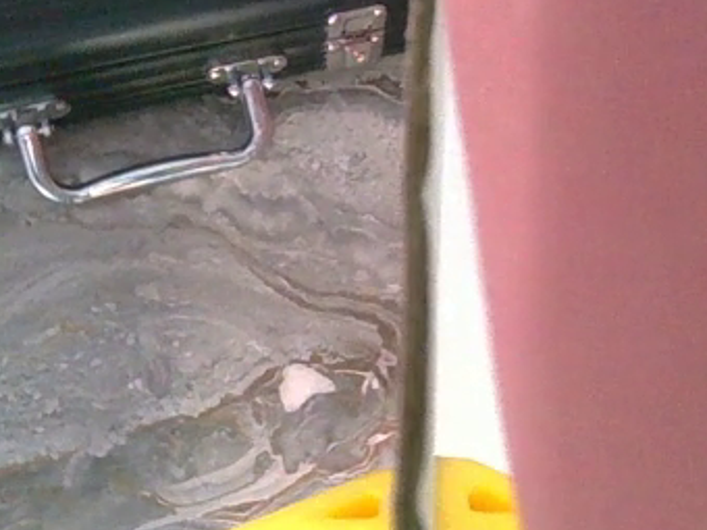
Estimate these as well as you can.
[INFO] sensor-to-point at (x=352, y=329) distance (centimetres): 34.6
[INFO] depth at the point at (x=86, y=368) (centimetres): 33.4
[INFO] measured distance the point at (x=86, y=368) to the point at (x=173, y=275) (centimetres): 5.1
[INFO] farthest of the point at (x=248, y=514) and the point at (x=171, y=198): point at (x=171, y=198)
